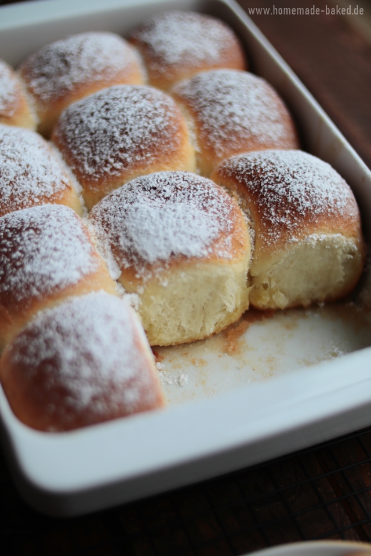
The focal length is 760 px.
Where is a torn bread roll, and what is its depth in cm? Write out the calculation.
Position in the image: (177, 253)
Endpoints: (138, 178), (218, 330)
Size in pixels = √((218 - 138)² + (330 - 178)²) = 172 px
Actual size ≈ 8.0 cm
Distance from the camera = focal length · actual size / size in pixels = 760 · 8.0 / 172 = 35.3 cm
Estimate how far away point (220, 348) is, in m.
0.373
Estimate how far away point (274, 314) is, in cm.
39.0
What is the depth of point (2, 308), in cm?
33.0
